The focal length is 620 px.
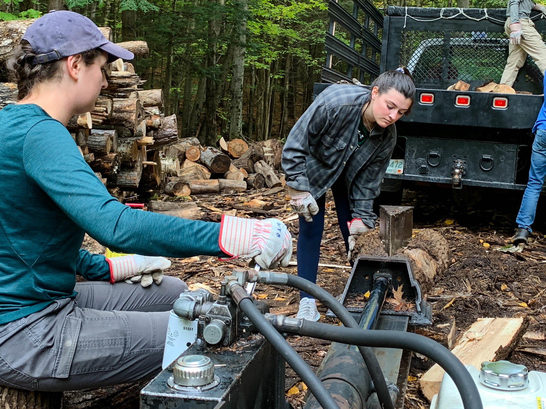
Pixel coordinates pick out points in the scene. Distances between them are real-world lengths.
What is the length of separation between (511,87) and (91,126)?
4.68m

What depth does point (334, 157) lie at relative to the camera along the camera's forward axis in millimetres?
4034

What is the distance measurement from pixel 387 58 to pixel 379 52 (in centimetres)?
68

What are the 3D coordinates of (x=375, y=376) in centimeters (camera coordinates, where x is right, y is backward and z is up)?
(35, -212, -58)

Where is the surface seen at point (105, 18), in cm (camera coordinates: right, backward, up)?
(-508, -1847, 565)

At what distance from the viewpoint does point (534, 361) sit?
3545 mm

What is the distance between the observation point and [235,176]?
386 inches

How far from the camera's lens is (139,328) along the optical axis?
87.6 inches

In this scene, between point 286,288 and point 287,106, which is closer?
point 286,288

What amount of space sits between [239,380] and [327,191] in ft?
8.62

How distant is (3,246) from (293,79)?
2442 centimetres

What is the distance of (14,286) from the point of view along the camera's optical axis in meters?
2.07

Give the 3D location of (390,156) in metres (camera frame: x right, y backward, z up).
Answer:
(0.84, -4.34, 0.34)

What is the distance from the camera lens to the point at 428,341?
153 centimetres

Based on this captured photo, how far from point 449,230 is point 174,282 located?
178 inches

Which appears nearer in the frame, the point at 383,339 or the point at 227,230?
the point at 383,339

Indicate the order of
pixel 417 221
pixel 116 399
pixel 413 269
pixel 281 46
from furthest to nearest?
pixel 281 46
pixel 417 221
pixel 413 269
pixel 116 399

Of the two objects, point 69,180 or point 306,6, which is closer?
point 69,180

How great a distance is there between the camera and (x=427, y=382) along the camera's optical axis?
3.11 metres

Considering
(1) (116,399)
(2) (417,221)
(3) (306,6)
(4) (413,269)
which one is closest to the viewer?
(1) (116,399)

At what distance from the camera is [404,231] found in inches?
216

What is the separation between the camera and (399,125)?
625cm

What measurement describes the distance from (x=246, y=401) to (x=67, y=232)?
0.84 metres
